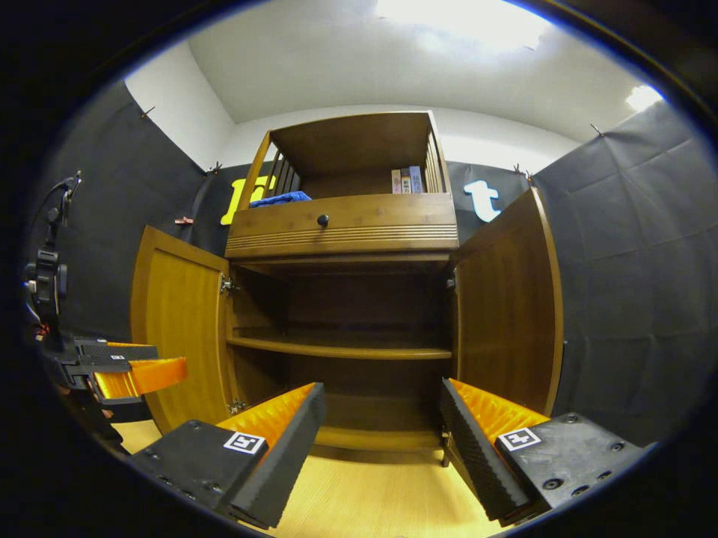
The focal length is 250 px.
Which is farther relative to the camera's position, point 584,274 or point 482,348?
point 584,274

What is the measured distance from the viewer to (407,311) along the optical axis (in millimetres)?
809

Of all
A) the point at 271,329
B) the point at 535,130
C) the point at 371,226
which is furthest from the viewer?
the point at 535,130

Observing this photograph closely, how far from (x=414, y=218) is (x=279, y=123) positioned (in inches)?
95.43

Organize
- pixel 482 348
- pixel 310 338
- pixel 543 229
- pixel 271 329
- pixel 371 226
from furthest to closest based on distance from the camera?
pixel 271 329 → pixel 310 338 → pixel 371 226 → pixel 482 348 → pixel 543 229

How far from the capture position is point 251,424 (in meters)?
0.083

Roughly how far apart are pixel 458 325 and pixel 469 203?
3.105 ft

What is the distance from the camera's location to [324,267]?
623 millimetres

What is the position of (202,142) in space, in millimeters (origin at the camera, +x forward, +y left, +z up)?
(1653, 1565, 1397)

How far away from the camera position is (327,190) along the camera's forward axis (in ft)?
3.419

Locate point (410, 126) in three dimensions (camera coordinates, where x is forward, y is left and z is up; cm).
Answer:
(72.4, -17.7, 59.8)

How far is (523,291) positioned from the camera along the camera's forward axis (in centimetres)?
21.8

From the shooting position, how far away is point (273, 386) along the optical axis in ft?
2.321

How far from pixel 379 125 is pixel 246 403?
1.135 metres

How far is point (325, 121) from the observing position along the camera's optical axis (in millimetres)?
730

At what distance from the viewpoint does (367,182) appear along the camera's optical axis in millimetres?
1015

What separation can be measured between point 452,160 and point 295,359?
58.17 inches

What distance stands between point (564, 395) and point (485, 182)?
1.359 metres

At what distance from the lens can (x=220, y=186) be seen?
47.23 inches

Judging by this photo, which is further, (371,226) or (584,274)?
(584,274)

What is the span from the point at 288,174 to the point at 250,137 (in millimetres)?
1689

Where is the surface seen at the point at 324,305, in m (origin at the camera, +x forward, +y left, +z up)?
(0.856, 0.128, -0.149)
